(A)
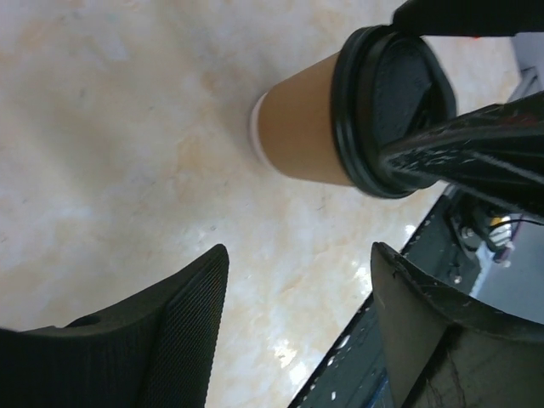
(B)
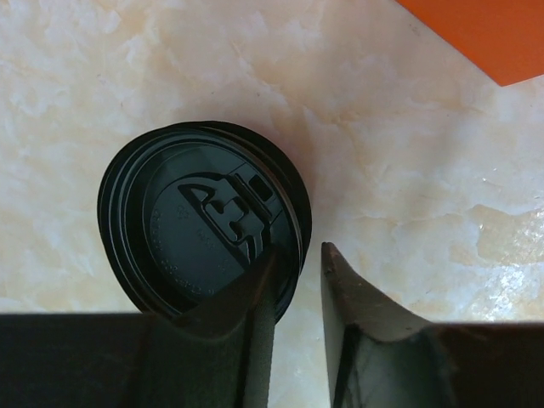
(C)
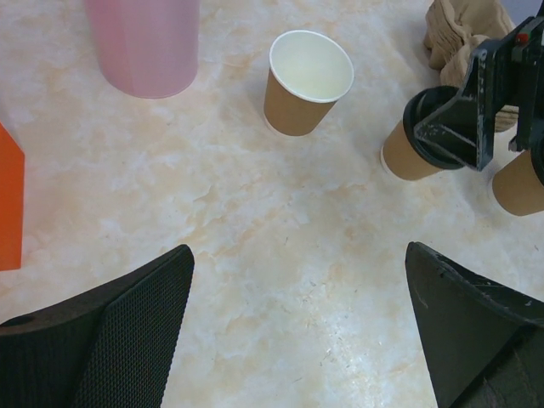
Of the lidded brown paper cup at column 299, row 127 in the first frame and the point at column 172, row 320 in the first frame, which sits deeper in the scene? The lidded brown paper cup at column 299, row 127 in the first frame is deeper.
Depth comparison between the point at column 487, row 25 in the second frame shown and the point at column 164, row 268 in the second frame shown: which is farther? The point at column 164, row 268 in the second frame shown, by depth.
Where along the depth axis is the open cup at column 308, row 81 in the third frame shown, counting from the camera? 16.3 inches from the camera.
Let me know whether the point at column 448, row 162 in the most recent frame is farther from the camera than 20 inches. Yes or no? no
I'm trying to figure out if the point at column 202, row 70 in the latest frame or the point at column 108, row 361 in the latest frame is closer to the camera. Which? the point at column 108, row 361 in the latest frame
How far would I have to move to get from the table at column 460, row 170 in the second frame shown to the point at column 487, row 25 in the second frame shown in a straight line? That's roughly 2.4 inches.
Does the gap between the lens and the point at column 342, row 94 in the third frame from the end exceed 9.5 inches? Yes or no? no
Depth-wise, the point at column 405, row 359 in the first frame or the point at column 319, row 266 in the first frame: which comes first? The point at column 405, row 359 in the first frame is nearer.
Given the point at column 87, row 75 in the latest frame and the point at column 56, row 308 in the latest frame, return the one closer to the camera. The point at column 56, row 308 in the latest frame, it seems.
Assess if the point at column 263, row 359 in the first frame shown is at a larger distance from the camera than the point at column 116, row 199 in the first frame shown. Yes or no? yes
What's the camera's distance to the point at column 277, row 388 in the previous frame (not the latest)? It's about 8.4 inches away.
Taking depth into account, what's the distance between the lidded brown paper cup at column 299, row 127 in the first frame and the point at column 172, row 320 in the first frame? About 5.3 inches, straight-line.
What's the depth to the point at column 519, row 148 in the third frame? 10.9 inches, roughly.
